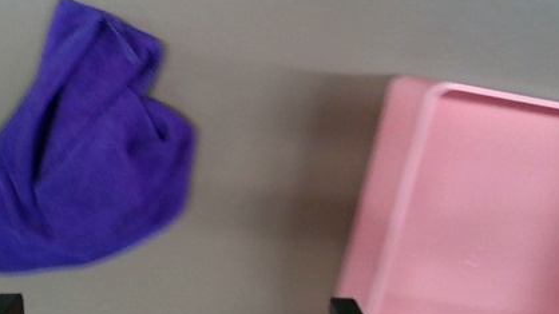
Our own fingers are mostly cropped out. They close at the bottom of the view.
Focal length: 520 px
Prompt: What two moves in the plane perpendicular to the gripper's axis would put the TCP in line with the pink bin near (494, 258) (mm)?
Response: 262 mm right, 98 mm down

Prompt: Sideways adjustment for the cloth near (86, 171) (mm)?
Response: 91 mm left

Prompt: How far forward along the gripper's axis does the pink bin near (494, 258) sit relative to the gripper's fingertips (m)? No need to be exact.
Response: approximately 0.28 m

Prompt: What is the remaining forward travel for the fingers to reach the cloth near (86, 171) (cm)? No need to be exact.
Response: approximately 25 cm

